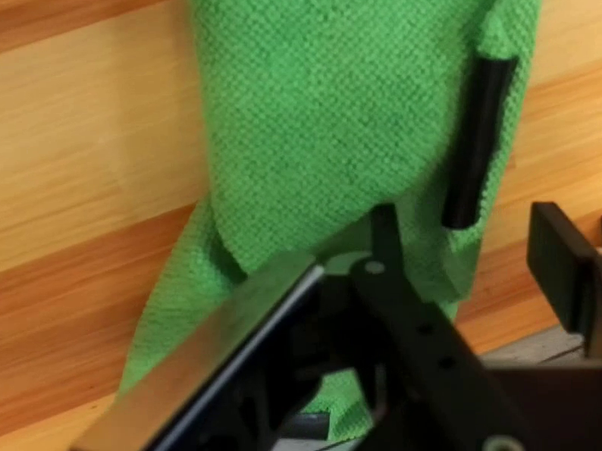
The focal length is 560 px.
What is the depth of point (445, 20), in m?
0.158
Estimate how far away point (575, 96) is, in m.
0.193
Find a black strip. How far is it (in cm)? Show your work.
Position in the image: (480, 140)
Endpoints: (453, 228), (495, 60)
Size in the image = √((495 - 453)² + (228 - 60)²) = 173 px
True size ≈ 5.3 cm
Depth = focal length × true size / size in the image = 560 × 5.3 / 173 = 17.2 cm
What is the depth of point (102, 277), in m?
0.187
